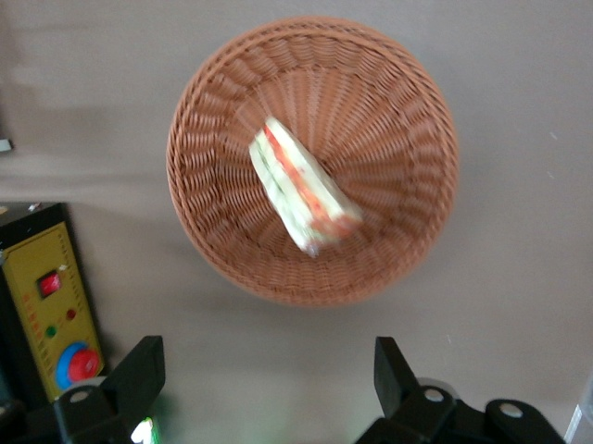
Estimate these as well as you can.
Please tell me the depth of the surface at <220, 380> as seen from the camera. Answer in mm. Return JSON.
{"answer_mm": 540}

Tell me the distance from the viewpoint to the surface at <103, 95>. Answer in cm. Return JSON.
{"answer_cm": 40.6}

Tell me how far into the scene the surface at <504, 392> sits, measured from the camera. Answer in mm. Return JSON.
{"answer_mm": 504}

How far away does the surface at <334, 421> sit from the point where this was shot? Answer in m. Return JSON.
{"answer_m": 0.550}

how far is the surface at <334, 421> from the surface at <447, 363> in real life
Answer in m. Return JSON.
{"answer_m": 0.197}

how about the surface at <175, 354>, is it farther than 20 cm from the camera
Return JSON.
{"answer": true}

